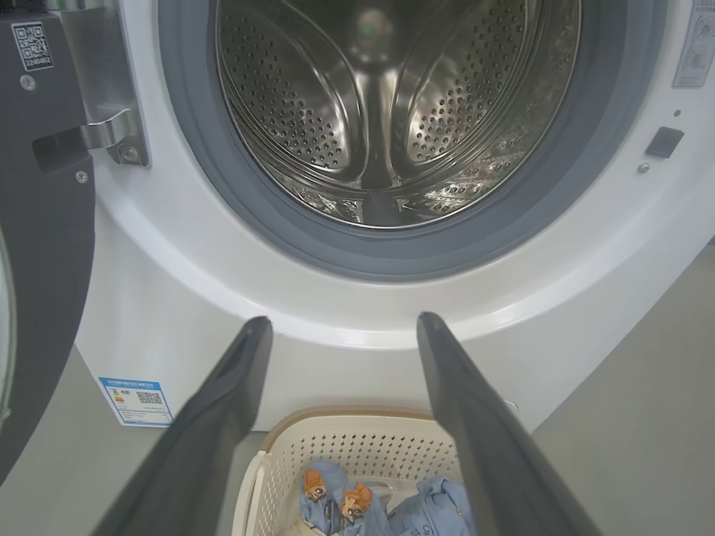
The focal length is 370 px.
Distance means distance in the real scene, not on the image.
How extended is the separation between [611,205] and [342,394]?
1.105 feet

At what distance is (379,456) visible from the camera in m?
0.47

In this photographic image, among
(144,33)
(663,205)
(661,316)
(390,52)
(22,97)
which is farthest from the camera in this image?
(661,316)

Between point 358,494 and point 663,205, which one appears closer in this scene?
point 663,205

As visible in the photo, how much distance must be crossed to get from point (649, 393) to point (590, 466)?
233 mm

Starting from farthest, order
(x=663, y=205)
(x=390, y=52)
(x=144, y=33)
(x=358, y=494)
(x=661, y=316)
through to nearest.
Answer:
1. (x=661, y=316)
2. (x=390, y=52)
3. (x=358, y=494)
4. (x=663, y=205)
5. (x=144, y=33)

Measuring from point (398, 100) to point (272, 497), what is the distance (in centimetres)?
52.7

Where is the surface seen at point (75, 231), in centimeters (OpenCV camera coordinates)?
(-16.7, -2.1, 21.2)

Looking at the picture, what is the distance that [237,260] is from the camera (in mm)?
318

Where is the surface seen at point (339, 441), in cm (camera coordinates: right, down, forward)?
(-2.2, 20.7, 44.6)

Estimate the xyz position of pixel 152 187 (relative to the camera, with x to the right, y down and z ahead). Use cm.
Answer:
(-15.1, -6.0, 26.7)

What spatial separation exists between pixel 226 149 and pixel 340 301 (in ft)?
0.57

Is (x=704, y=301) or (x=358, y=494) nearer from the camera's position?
(x=358, y=494)

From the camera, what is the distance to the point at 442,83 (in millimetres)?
531

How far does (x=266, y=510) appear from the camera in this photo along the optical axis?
36.6 centimetres

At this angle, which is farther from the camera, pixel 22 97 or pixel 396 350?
pixel 396 350

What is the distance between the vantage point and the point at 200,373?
0.40 meters

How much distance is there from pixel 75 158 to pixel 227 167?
0.09 m

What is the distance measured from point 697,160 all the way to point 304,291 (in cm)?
33.6

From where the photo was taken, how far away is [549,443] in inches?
22.25

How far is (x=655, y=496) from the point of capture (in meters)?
0.53

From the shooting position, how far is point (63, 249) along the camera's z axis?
0.20 meters

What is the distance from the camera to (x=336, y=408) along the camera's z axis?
42.8 centimetres
